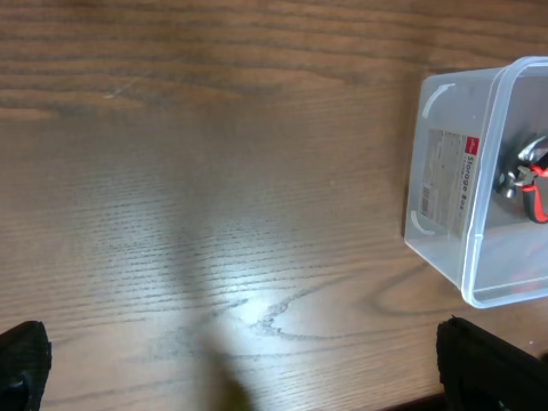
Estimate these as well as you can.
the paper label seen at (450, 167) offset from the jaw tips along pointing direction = 204 mm
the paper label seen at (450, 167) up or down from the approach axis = down
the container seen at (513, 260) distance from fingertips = 443 mm
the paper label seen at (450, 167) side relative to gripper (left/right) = right
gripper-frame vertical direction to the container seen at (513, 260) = down
